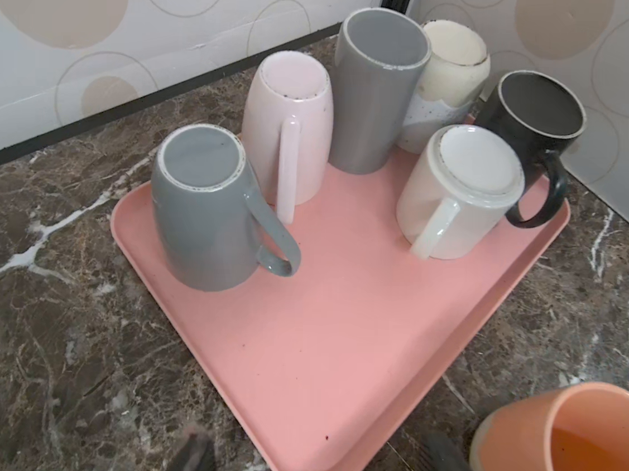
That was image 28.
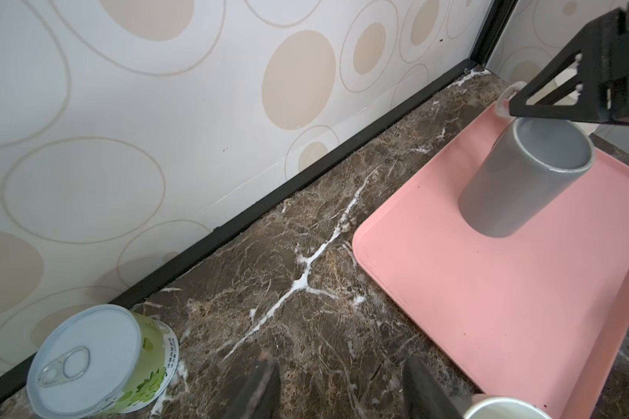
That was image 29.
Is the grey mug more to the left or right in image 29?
right
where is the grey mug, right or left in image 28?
left
